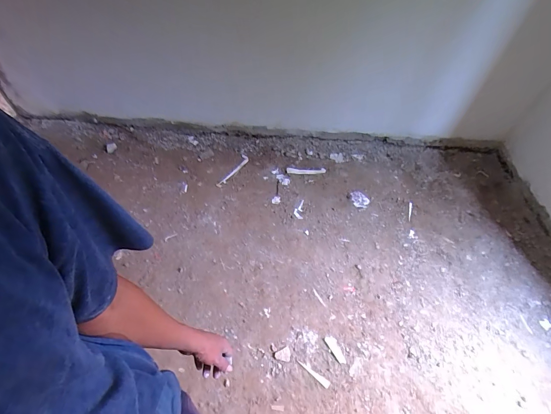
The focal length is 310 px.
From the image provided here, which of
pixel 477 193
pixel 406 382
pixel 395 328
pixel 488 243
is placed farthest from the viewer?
pixel 477 193

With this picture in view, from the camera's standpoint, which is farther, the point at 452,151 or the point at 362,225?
the point at 452,151

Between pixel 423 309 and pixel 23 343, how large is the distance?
1.491 metres

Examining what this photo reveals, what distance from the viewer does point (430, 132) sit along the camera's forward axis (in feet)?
6.290

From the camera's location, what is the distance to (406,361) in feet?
4.118

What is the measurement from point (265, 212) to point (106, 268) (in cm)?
126.3

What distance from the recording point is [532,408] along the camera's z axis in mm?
1189

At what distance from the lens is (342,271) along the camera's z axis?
1.475 m

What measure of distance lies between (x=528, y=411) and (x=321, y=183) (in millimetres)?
1271

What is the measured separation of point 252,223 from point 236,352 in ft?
1.991

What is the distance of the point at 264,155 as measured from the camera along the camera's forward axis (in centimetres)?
181.5

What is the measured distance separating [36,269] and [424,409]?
138.6 cm

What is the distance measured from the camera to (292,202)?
164.4 cm

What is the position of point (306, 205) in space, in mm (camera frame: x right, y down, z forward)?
(160, -10, 1624)

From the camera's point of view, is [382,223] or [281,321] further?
[382,223]

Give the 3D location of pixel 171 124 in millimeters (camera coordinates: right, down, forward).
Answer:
(-587, -462, 1748)

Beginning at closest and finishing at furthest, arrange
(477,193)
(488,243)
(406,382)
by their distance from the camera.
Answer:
(406,382) → (488,243) → (477,193)

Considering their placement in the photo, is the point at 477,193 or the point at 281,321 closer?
the point at 281,321

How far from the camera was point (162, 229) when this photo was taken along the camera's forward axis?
5.063 ft

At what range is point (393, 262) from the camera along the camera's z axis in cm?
152.8

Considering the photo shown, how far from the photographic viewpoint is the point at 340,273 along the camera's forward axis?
4.824 ft

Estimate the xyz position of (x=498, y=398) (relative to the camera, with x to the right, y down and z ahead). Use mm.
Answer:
(866, 742, 1208)

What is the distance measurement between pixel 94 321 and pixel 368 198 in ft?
5.047
